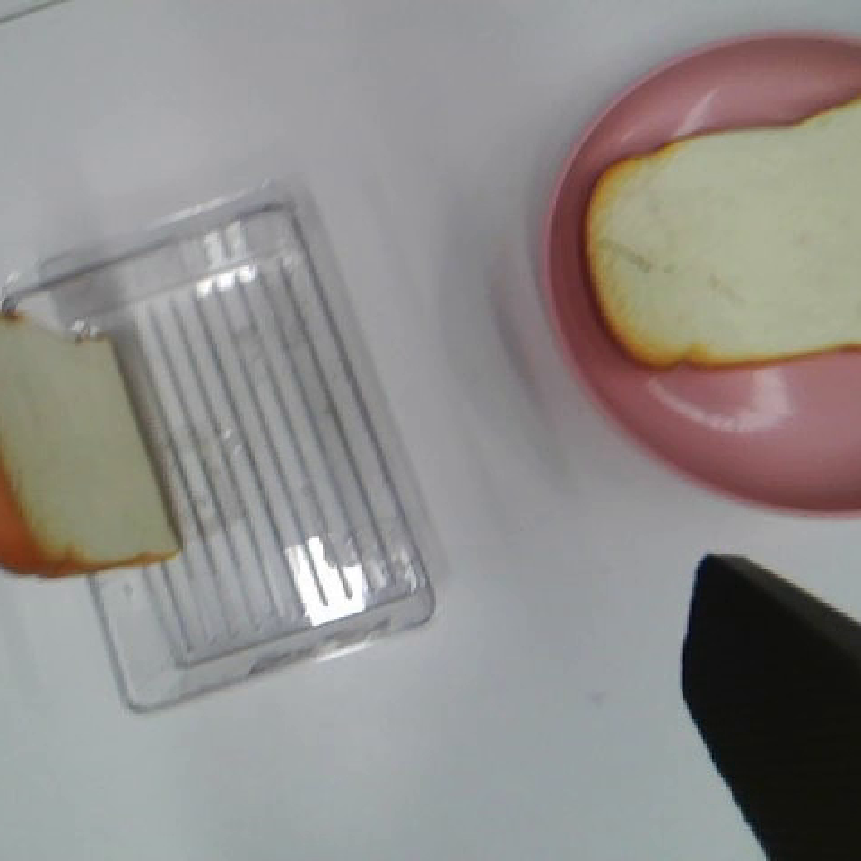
How far does the TCP still need to travel forward to reach the level of the bread slice seen at <750, 243>? Use inches. Digits only. 10.5
The plate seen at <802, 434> sideways from the fingers: how far? Use inches. Digits only. Use signs: + is left. -8.1
Could you work out how far sideways the hand has to go to line up with the bread slice seen at <750, 243>? Use inches. Digits only. Positive means left. -7.1
